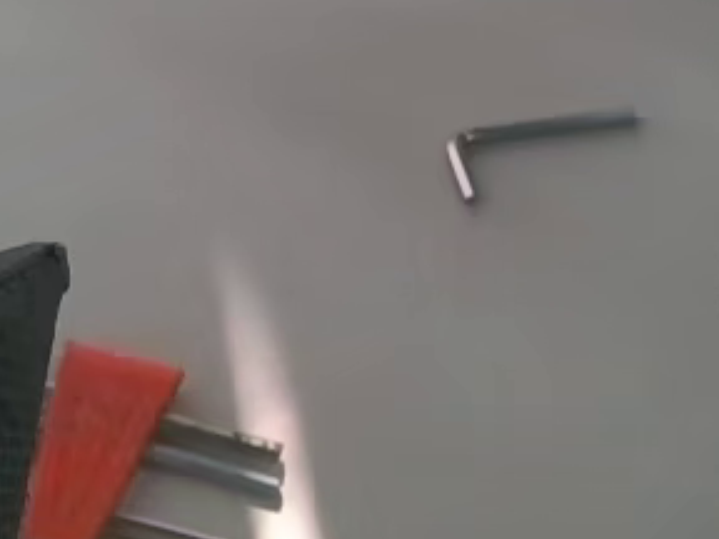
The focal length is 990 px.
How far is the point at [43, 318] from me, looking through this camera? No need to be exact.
9 cm

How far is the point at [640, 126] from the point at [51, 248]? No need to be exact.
26 cm

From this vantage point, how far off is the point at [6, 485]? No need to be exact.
8 cm

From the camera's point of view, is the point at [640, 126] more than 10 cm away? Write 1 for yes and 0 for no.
1

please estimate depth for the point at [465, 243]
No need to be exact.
28 cm

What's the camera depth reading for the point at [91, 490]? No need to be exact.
23 cm

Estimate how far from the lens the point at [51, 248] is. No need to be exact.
10 cm

